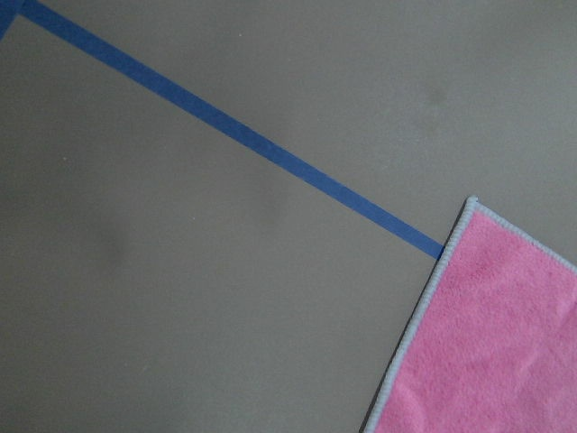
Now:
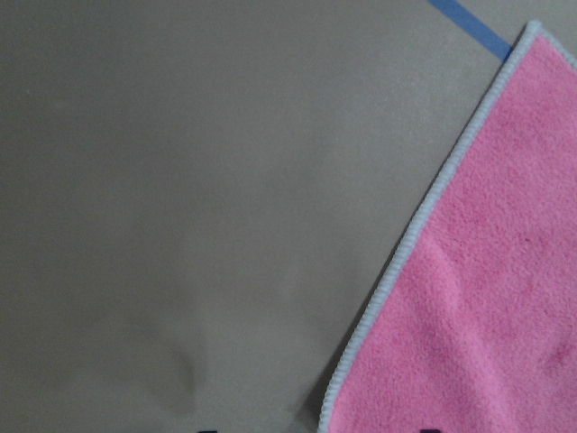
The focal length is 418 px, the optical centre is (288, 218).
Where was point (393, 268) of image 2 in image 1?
[376, 411]
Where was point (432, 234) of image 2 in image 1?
[402, 380]
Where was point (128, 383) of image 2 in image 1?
out of view
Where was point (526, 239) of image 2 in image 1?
[472, 367]
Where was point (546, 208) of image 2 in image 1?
[486, 341]
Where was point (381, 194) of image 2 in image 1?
[362, 359]
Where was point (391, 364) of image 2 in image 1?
out of view
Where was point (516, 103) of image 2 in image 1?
[460, 268]
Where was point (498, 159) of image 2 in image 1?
[448, 313]
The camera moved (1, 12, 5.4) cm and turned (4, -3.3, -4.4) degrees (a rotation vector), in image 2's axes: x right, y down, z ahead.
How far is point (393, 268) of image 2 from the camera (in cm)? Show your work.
Match in image 1: (376, 411)
Lens distortion: small
Corrected for the turn = (376, 411) rotated by (-4, 3.3, 4.4) degrees = (388, 458)
Parallax in y = 458 - 268 = 190 px
Pixels from centre = 458 - 218 = 240 px
Depth = (focal length * move down - pixels from centre * move ahead) / parallax = (418 * 12 - 240 * 5.4) / 190 = (5016 - 1296) / 190 = 3720 / 190 = 19.6 cm
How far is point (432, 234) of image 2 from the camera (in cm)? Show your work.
Match in image 1: (402, 380)
Lens distortion: small
Corrected for the turn = (402, 380) rotated by (-4, 3.3, 4.4) degrees = (418, 427)
Parallax in y = 427 - 234 = 193 px
Pixels from centre = 427 - 218 = 209 px
Depth = (focal length * move down - pixels from centre * move ahead) / parallax = (418 * 12 - 209 * 5.4) / 193 = (5016 - 1128.6) / 193 = 3887.4 / 193 = 20.1 cm
